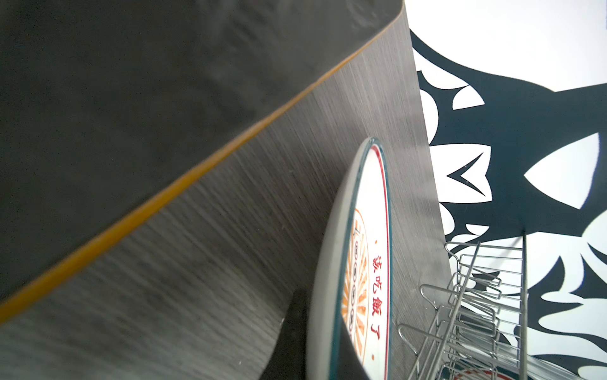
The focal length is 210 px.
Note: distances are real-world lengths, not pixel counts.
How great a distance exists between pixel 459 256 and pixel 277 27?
22.98 inches

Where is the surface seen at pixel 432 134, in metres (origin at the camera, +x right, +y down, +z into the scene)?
(0.200, -0.073, 0.352)

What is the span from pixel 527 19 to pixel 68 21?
35.4cm

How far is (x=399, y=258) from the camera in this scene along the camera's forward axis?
0.857 ft

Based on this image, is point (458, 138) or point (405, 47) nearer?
point (405, 47)

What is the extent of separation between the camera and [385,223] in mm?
202

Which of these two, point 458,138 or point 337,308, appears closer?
point 337,308

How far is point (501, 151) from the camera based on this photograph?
31.3cm

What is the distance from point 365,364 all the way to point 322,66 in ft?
0.693

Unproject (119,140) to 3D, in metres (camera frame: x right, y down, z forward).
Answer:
(-0.038, -0.008, 0.042)

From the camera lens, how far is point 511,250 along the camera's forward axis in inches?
16.01

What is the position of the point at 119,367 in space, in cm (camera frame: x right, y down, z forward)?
(-7.1, 6.4, 7.8)

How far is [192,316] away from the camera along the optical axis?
0.095 m

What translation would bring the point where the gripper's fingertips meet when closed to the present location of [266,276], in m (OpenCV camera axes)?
(-0.025, 0.000, 0.027)

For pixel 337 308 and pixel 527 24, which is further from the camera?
pixel 527 24

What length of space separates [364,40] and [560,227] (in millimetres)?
459

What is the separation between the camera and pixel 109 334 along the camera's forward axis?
76 mm

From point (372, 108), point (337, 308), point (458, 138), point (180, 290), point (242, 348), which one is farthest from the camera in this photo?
point (458, 138)

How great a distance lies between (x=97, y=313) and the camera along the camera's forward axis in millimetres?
73

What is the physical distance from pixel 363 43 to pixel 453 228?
0.472 meters

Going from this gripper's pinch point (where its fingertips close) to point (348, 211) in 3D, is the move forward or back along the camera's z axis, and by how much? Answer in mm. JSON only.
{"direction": "back", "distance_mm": 18}

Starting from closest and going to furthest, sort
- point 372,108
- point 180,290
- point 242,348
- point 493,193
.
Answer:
point 180,290
point 242,348
point 372,108
point 493,193

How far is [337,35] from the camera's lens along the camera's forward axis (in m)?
0.089

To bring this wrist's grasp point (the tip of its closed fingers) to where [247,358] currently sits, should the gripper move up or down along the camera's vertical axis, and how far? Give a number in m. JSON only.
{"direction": "down", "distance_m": 0.039}

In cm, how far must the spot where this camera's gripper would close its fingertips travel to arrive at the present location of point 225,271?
4.4

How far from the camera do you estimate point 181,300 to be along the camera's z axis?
3.59 inches

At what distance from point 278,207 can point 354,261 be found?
3.50 inches
